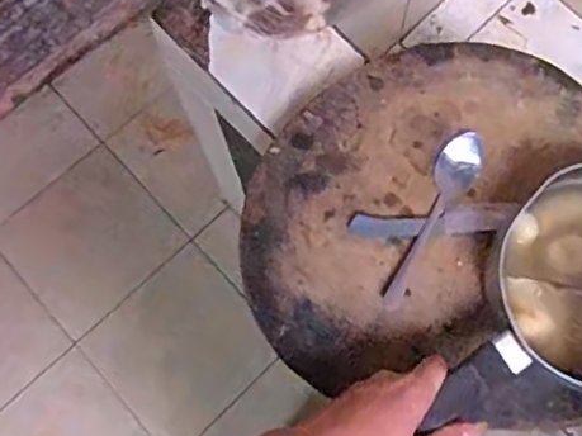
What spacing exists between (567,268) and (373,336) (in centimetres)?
17.0

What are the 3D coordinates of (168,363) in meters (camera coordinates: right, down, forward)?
(-0.238, 0.280, 1.460)

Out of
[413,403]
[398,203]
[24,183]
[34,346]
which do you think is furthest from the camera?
[24,183]

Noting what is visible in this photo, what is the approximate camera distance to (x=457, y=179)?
0.630 m

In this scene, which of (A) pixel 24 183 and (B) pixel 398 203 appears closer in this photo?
(B) pixel 398 203

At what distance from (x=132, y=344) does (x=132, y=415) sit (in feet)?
0.441

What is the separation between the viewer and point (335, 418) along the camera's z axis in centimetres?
49.2

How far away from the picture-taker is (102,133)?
154.4 centimetres

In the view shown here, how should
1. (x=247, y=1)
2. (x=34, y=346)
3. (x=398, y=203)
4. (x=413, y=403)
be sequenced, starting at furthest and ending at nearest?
1. (x=34, y=346)
2. (x=247, y=1)
3. (x=398, y=203)
4. (x=413, y=403)

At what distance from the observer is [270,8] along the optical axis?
68.6cm

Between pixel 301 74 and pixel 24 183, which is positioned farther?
pixel 24 183

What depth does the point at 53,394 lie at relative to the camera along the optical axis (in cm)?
142.6

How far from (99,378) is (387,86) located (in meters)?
1.003

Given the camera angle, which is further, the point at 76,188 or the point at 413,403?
the point at 76,188

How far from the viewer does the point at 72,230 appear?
1493 millimetres

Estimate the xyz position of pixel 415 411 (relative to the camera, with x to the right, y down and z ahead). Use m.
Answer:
(0.087, 0.131, 0.501)

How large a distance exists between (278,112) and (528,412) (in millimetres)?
366

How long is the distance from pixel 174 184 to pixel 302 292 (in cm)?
90.1

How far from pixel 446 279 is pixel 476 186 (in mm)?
89

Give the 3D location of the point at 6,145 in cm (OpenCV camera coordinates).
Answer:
(-59.6, -15.8, 153.7)

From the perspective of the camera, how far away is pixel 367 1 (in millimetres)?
730

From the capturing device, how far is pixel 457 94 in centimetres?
65.2

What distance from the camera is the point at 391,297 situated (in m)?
0.610
